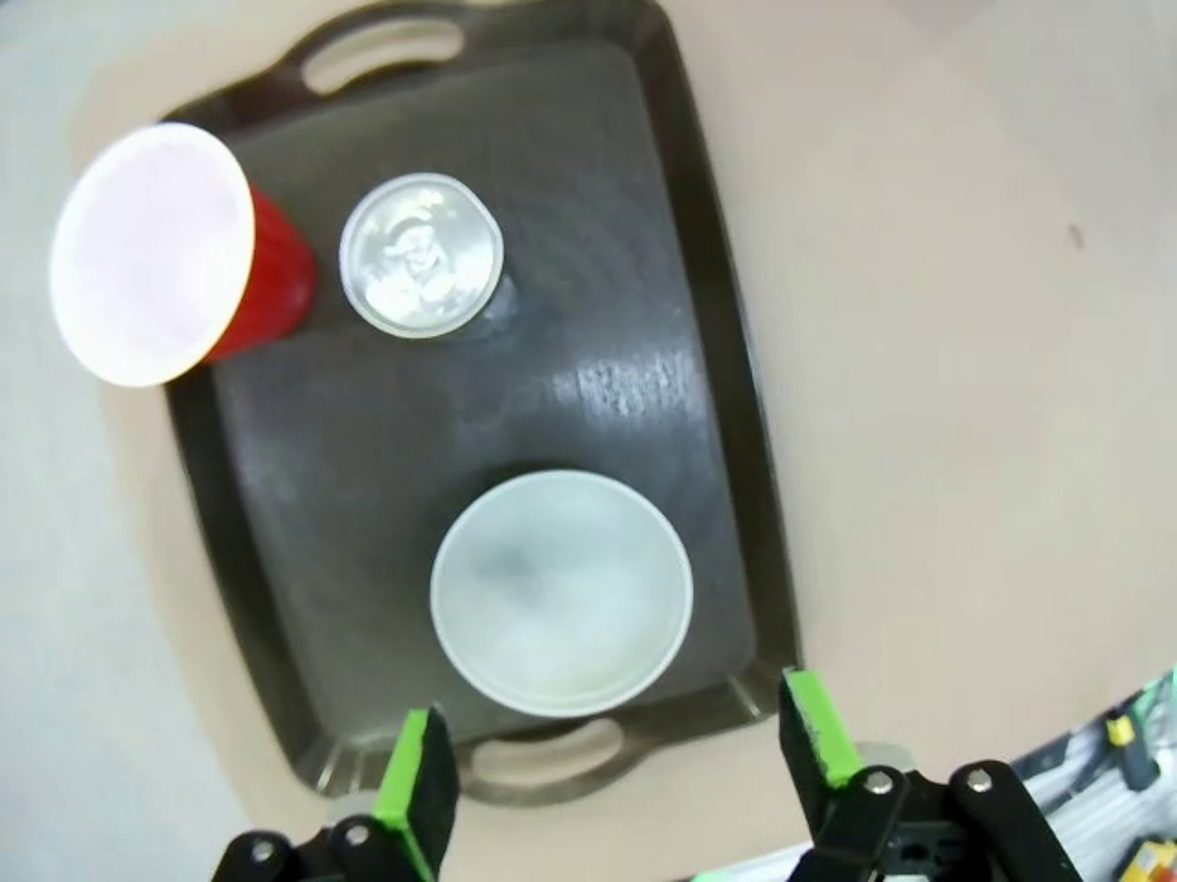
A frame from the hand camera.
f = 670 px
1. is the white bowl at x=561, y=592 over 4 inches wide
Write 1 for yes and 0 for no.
1
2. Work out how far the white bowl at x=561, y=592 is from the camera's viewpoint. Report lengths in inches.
13.6 inches
